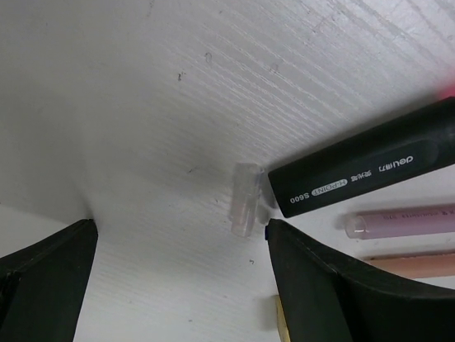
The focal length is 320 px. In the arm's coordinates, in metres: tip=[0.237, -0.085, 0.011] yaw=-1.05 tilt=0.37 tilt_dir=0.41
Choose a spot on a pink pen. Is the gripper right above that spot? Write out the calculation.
Pink pen: at (433, 219)
Spot straight below the gripper: (180, 221)
Error right in the image ≈ 0.116 m
Error up in the image ≈ 0.004 m
Image right, in the arm's axes = (cos(yaw), sin(yaw)) = (cos(-1.05), sin(-1.05)) = (0.498, -0.867)
Image up, in the arm's axes = (-sin(yaw), cos(yaw)) = (0.867, 0.498)
Move = error right × image right + error up × image up = 0.116 × (0.498, -0.867) + 0.004 × (0.867, 0.498) = (0.061, -0.099) m
Goal = tip + move = (0.237, -0.085) + (0.061, -0.099) = (0.298, -0.184) m
Distance to move = √(0.061² + (-0.099)²) = 0.116 m
Lined up (within 0.02 m)? 0.116 ≥ 0.02, so no
